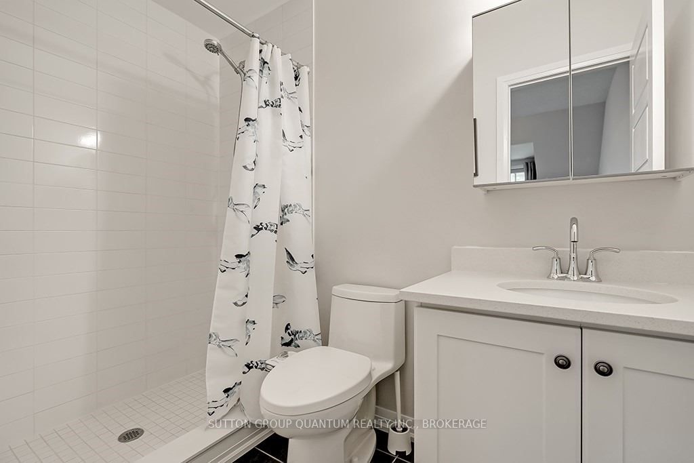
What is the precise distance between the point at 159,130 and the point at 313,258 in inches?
52.2

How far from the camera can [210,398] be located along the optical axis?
4.89 feet

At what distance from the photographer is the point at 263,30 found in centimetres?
214

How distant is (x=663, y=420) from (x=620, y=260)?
0.58 metres

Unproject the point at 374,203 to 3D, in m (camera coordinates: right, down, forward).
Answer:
(0.14, -0.14, 1.70)

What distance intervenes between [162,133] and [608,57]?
7.49 feet

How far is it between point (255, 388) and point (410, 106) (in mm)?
1494

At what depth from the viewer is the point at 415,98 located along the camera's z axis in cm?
156

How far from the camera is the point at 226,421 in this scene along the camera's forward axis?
151 cm

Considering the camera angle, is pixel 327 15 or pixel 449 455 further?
pixel 327 15

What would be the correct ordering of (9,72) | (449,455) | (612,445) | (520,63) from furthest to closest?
1. (9,72)
2. (520,63)
3. (449,455)
4. (612,445)

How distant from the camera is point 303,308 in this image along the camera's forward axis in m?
1.70

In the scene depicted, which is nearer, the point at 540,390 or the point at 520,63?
the point at 540,390

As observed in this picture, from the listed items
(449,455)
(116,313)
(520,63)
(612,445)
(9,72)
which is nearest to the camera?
(612,445)

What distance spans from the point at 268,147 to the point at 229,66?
120 centimetres

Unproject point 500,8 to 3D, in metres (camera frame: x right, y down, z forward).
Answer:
(0.59, -0.85, 1.28)

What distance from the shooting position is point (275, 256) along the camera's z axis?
5.50 ft

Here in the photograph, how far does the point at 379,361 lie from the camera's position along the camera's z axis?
146 cm

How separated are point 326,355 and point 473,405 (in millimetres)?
644

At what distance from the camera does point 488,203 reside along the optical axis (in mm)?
1394

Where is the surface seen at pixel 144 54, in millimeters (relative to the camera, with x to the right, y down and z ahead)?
(-1235, -1080, 2047)

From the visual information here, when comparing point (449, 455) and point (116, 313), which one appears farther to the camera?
point (116, 313)

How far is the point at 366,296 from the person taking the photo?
1508 millimetres
